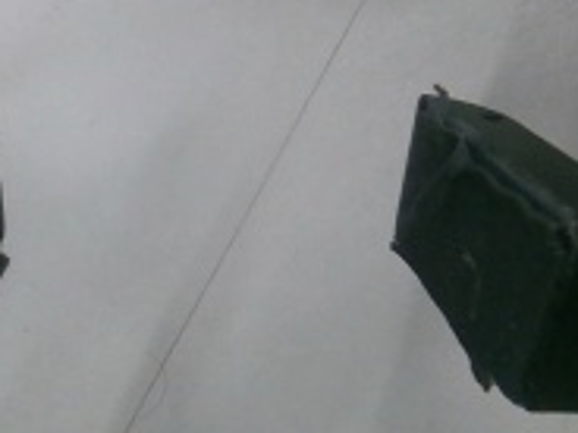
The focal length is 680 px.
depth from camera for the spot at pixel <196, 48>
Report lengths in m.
0.213 m
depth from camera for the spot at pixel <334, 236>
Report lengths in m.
0.192 m
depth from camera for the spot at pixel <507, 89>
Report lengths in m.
0.220 m
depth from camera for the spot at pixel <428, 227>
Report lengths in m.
0.115 m
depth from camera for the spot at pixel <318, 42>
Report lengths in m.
0.219 m
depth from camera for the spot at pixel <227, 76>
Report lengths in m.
0.210 m
